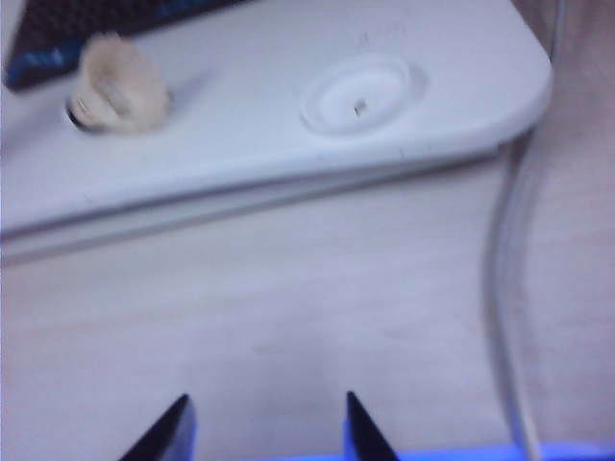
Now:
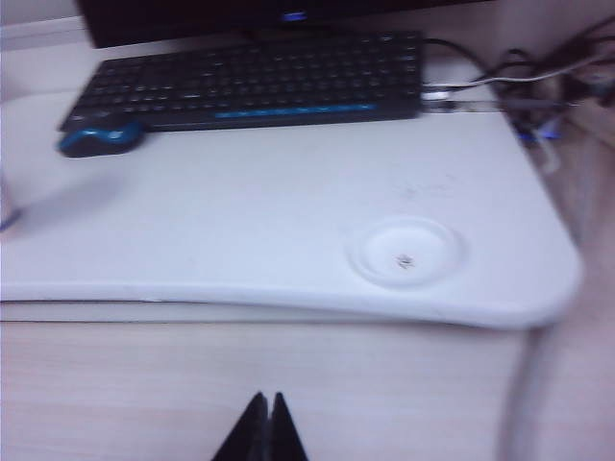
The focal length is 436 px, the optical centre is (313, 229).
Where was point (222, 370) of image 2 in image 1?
[199, 262]
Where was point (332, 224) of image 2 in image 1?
[283, 91]
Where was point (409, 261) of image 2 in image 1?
[364, 106]
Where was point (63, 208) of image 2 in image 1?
[17, 141]
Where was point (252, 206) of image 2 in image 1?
[200, 94]
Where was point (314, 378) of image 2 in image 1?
[290, 251]
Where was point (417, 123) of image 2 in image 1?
out of view
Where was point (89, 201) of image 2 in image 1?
[40, 128]
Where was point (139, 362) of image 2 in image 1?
[119, 271]
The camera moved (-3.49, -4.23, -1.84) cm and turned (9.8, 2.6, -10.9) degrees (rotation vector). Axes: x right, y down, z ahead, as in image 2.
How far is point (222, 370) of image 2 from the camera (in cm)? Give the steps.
In image 1: (199, 262)
Lens distortion: small
Corrected for the turn = (199, 262) rotated by (-9.8, -2.6, 10.9) degrees = (163, 314)
Parallax in x = 163 − 222 = -59 px
Pixels from centre = 163 − 313 = -150 px
Depth = (focal length × move right − pixels from centre × move ahead) / parallax = (436 × (-3.49) − (-150) × (-1.84)) / (-59) = (-1521.64 − 276) / (-59) = -1797.64 / (-59) = 30.5 cm
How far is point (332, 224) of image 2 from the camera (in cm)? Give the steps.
In image 1: (283, 91)
Lens distortion: small
Corrected for the turn = (283, 91) rotated by (-9.8, -2.6, 10.9) degrees = (283, 164)
Parallax in y = 164 − 224 = -60 px
Pixels from centre = 164 − 229 = -65 px
Depth = (focal length × move down − pixels from centre × move ahead) / parallax = (436 × (-4.23) − (-65) × (-1.84)) / (-60) = (-1844.28 − 119.6) / (-60) = -1963.88 / (-60) = 32.7 cm
